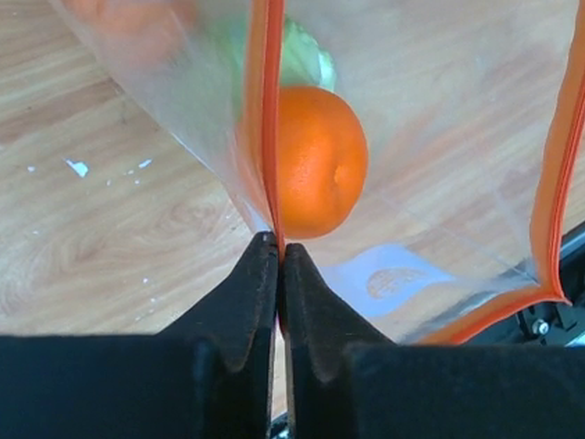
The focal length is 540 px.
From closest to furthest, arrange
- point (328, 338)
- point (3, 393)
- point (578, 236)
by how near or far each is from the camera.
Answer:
1. point (3, 393)
2. point (328, 338)
3. point (578, 236)

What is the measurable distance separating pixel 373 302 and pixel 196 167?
176 mm

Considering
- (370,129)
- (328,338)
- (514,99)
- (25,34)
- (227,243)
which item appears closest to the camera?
(328,338)

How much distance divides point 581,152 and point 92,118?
432 millimetres

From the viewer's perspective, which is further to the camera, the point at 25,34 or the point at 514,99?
the point at 514,99

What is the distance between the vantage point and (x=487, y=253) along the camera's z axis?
18.68 inches

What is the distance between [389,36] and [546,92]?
0.169m

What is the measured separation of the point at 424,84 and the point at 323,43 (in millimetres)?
94

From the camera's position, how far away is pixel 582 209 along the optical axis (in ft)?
1.684

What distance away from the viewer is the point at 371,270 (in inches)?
17.02

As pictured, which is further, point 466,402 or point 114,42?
point 114,42

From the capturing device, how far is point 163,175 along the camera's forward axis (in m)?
0.365

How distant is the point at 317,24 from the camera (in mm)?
397

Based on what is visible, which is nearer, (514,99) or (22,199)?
(22,199)

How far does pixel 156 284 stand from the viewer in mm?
370

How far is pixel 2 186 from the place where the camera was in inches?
12.94

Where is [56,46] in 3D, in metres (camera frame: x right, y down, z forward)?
(-0.149, -0.109, 0.332)

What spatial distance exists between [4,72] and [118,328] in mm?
178

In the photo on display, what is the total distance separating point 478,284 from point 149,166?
295 mm

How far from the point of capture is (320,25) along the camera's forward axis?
398 millimetres

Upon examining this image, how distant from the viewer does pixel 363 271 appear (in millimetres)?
430

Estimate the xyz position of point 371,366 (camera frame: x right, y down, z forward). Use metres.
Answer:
(0.005, 0.010, 0.037)

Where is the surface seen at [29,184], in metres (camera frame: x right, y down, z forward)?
(-0.165, -0.022, 0.335)
